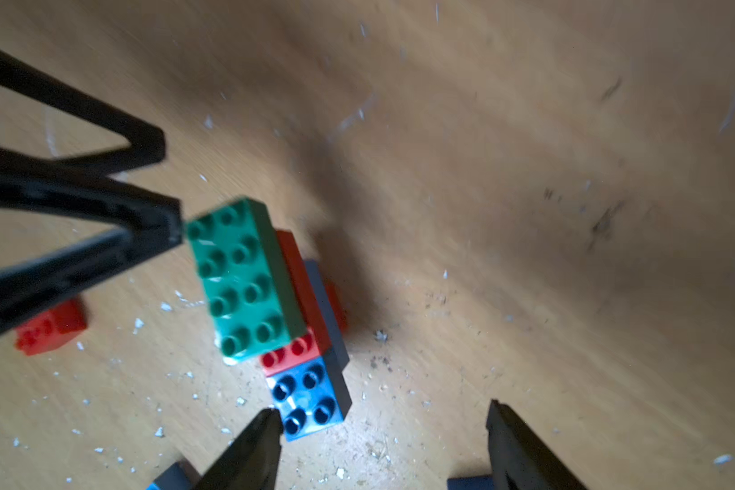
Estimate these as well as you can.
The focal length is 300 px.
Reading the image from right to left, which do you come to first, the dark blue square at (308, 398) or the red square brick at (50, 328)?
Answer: the dark blue square
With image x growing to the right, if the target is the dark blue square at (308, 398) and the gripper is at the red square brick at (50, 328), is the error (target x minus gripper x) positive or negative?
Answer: positive
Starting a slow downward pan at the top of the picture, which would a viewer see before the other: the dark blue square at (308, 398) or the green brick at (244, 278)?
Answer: the green brick
